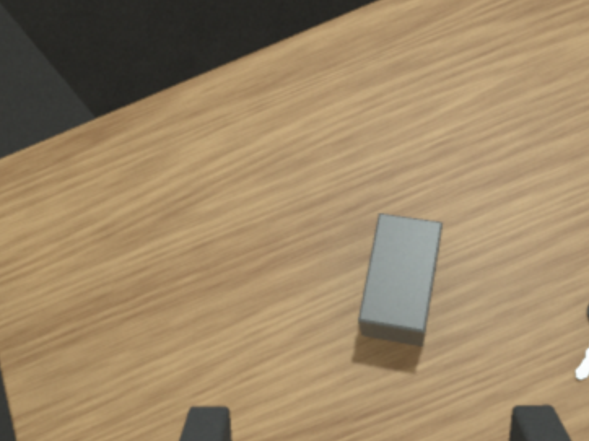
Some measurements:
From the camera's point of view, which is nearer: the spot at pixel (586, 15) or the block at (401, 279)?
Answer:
The block at (401, 279).
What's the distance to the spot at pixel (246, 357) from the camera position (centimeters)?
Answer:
Roughly 36.7 centimeters.
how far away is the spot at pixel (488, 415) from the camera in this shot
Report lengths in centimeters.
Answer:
Roughly 33.6 centimeters.
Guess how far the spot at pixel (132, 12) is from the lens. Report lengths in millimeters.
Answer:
Roughly 820 millimeters.
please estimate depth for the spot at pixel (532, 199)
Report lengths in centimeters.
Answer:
Roughly 37.6 centimeters.
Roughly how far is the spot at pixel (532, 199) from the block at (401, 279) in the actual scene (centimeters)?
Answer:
Roughly 9.9 centimeters.
